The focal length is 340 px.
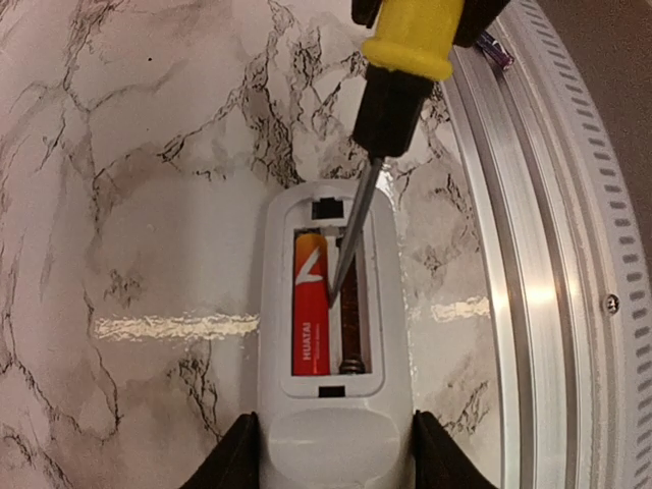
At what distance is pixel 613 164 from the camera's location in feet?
0.534

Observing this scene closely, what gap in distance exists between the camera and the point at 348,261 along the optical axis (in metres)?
0.093

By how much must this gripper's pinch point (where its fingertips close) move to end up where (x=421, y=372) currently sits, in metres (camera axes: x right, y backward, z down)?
(0.033, -0.029, -0.008)

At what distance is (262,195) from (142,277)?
57 millimetres

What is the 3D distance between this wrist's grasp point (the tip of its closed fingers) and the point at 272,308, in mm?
41

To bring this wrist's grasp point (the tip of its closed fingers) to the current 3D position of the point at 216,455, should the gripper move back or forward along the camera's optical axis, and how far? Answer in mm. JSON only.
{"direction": "back", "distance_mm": 25}

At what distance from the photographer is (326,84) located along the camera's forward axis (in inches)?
5.86

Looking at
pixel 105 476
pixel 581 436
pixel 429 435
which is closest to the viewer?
pixel 429 435

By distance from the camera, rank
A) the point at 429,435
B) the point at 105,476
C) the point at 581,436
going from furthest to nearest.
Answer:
the point at 581,436, the point at 105,476, the point at 429,435

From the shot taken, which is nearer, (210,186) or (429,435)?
(429,435)

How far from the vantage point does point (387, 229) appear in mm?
108

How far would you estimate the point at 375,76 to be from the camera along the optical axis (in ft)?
0.192

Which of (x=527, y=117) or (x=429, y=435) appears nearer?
(x=429, y=435)

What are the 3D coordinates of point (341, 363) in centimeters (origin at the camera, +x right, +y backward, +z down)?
(0.3, -8.8, 2.9)

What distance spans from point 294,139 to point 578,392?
0.578 ft

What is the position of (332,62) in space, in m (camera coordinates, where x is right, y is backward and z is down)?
(0.000, -0.153, -0.093)

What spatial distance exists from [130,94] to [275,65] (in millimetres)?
73

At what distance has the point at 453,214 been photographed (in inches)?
5.50

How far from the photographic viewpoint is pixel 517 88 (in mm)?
166

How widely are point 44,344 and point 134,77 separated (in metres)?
0.132

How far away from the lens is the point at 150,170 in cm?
12.9

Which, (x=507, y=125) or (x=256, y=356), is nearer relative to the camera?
(x=256, y=356)

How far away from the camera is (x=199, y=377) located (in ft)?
0.368

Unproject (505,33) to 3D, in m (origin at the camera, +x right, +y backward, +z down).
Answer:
(0.115, -0.178, -0.145)

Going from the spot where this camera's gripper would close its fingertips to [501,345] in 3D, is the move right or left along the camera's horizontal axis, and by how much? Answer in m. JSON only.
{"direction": "right", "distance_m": 0.070}

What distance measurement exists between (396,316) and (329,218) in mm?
37

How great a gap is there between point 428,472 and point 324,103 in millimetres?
145
